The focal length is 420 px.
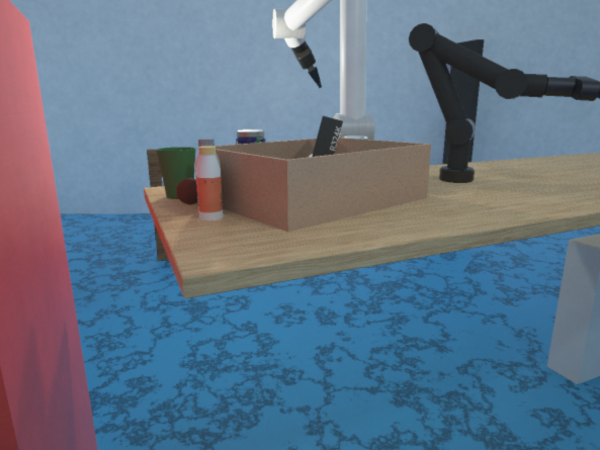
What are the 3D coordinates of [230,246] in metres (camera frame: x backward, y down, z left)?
(-0.642, 0.032, 0.106)

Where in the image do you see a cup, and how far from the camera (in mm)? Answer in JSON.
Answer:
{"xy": [176, 167], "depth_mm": 934}

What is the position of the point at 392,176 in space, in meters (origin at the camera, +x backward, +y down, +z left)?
(-0.861, -0.098, -0.186)

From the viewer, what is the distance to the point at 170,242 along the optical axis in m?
0.662

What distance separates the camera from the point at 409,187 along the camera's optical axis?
0.907 m

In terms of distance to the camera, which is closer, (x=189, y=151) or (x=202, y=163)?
(x=202, y=163)

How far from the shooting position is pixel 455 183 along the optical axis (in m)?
1.130

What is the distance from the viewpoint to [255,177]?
29.80 inches

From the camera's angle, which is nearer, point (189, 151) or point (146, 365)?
point (189, 151)

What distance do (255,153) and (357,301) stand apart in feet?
4.985

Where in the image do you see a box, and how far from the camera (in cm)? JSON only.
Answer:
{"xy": [327, 137], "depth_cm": 84.9}

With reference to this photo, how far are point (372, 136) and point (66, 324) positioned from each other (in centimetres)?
90.5

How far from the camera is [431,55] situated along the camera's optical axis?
3.610 feet

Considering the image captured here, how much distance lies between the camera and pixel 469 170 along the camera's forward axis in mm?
1130

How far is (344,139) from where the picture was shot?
1.108 metres

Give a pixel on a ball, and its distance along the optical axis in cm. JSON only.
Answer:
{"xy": [187, 191], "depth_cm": 87.6}

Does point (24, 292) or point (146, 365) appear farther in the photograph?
point (146, 365)

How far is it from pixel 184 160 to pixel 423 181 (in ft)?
1.736

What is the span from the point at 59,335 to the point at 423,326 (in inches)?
65.38

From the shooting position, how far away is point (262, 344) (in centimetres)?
191.5

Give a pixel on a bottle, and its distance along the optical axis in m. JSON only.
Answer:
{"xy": [208, 184], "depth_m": 0.765}
